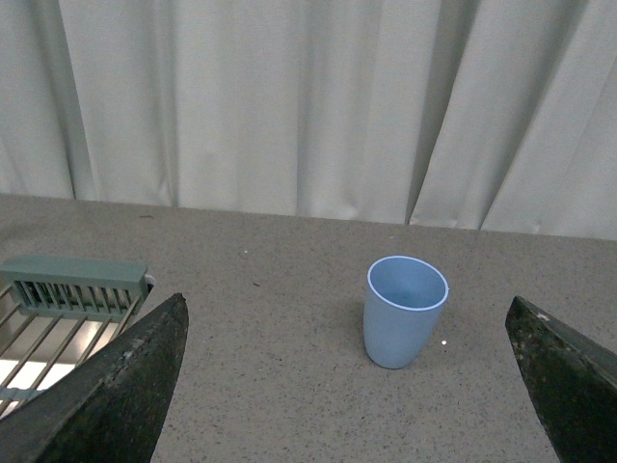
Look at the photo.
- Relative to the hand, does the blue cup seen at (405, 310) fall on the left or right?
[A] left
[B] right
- [B]
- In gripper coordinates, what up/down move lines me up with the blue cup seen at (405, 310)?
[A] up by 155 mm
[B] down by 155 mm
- [B]
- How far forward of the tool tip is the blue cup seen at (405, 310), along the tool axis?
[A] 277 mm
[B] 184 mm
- [B]
